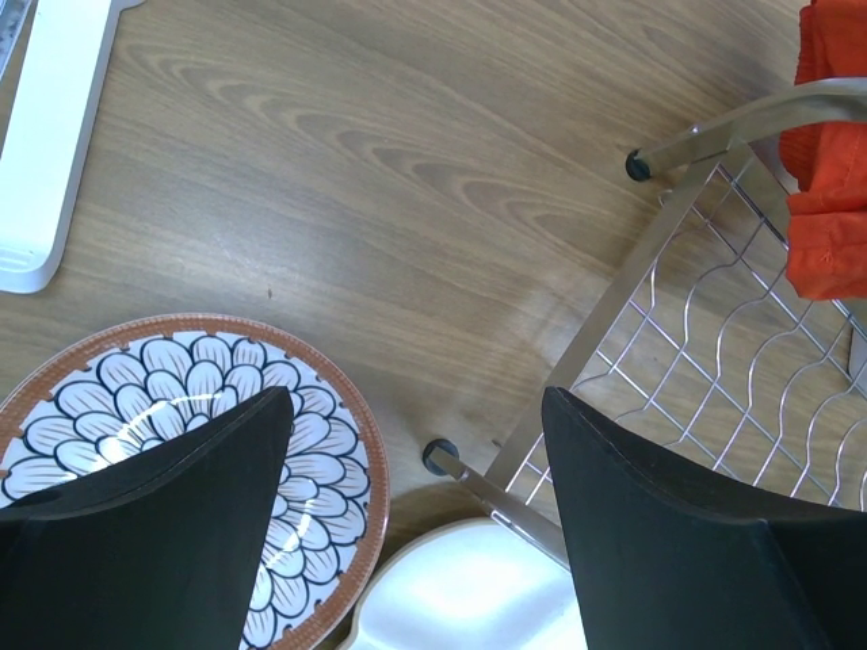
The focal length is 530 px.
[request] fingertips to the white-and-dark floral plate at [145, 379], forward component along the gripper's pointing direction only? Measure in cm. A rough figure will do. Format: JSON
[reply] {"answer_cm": 8}
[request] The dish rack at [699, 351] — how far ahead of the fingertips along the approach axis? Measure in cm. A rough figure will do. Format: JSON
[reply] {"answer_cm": 18}
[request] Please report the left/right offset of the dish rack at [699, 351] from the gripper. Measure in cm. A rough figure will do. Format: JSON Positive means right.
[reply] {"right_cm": 22}
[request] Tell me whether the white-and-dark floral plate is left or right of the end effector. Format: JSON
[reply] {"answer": "left"}
